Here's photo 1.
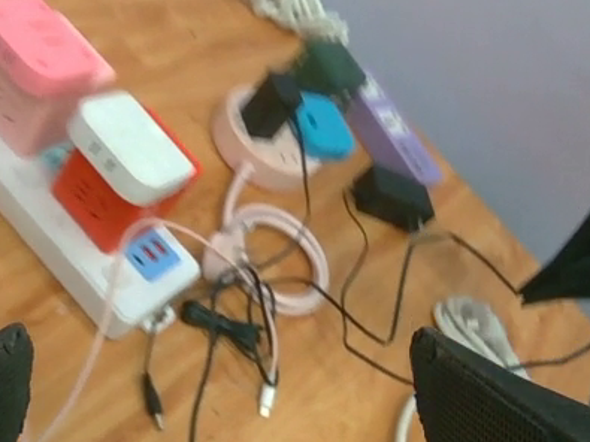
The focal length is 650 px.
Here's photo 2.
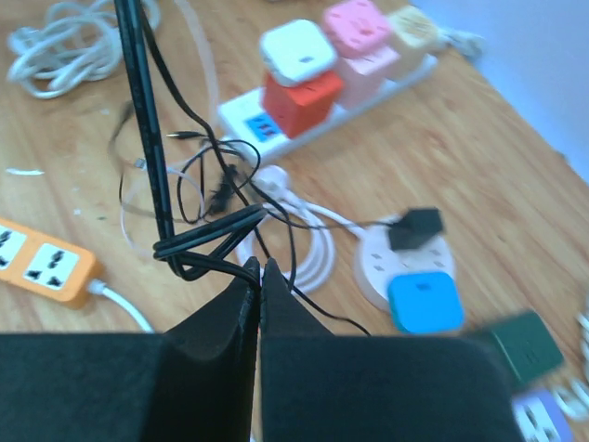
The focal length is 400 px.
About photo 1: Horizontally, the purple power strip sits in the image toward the right.
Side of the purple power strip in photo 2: right.
